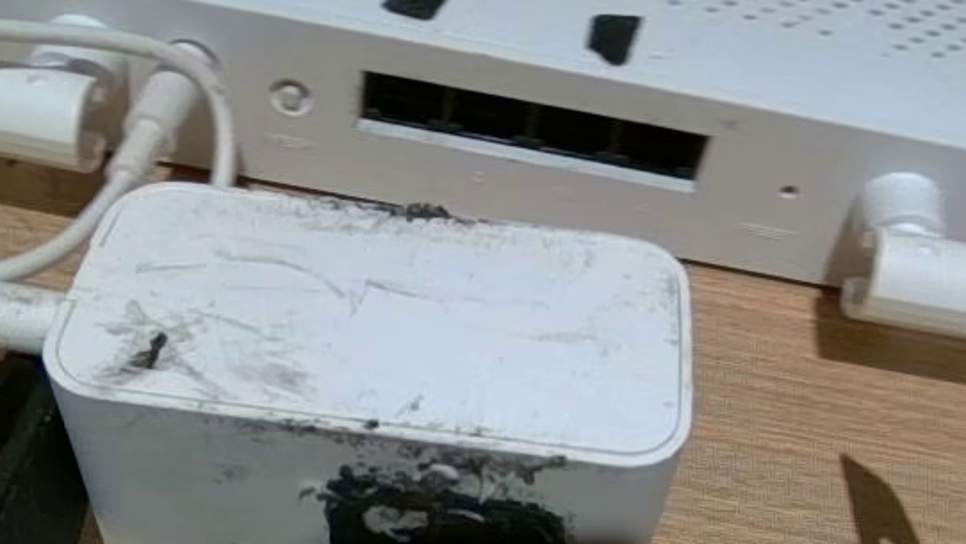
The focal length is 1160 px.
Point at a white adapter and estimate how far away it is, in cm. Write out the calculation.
Location: (371, 382)
Edges: (59, 398), (673, 471)
Size in the image = sqrt((673 - 59)^2 + (471 - 398)^2) = 618 px
True size: about 4.9 cm
Distance = focal length * true size / size in the image = 1160 * 4.9 / 618 = 9.2 cm
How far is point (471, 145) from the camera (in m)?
0.186
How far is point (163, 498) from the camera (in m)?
0.101
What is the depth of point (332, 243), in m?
0.099
